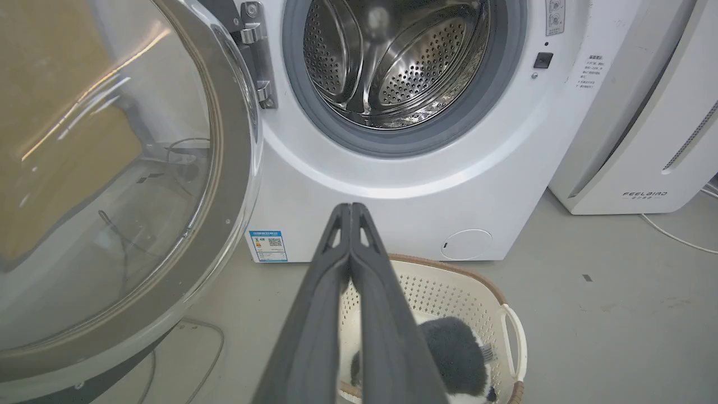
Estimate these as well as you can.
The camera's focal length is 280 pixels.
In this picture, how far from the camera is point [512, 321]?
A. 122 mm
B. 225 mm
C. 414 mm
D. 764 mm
C
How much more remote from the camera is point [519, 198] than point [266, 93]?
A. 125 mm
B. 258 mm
A
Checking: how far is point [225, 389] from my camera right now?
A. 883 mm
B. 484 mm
B
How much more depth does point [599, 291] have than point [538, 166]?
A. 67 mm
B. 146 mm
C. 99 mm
B
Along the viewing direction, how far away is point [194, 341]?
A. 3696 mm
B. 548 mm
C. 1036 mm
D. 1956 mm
B
